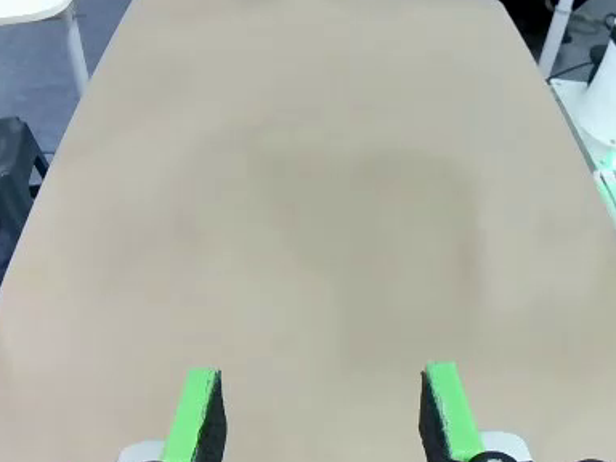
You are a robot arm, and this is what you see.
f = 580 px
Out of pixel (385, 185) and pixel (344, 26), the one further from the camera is pixel (344, 26).
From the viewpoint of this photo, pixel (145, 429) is 40.0 centimeters away.
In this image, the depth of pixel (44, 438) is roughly 38.9 centimeters.
